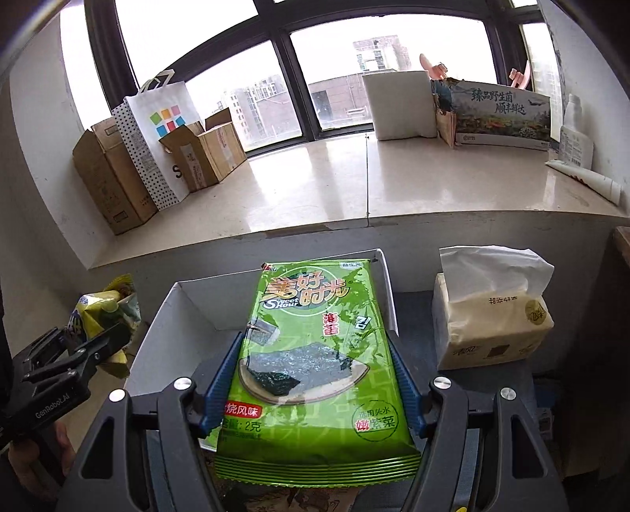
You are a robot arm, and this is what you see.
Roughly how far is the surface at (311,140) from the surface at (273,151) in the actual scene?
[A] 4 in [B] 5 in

[B]

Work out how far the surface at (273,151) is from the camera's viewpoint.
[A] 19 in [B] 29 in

[B]

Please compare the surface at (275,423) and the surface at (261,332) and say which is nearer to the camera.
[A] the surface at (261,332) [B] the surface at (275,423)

[B]

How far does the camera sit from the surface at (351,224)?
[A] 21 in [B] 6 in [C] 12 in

[C]

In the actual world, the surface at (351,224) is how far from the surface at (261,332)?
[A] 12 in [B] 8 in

[B]

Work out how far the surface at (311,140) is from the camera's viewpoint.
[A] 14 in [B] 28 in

[B]

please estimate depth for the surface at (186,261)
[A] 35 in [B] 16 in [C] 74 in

[B]

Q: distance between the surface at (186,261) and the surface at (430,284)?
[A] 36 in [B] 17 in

[B]

